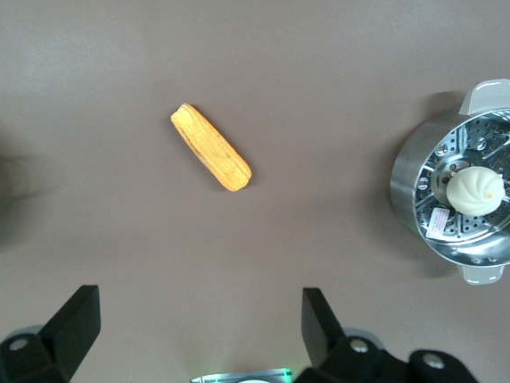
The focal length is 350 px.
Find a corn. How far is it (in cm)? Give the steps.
Position in the image: (219, 157)
Opposite edges: (177, 110), (244, 185)
Size in pixels = sqrt((244 - 177)^2 + (185 - 110)^2) = 101 px
Physical size ≈ 15.1 cm
Depth = focal length * physical size / size in pixels = 350 * 15.1 / 101 = 52.3 cm
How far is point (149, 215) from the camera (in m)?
0.580
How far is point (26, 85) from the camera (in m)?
0.532
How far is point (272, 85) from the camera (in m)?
0.531
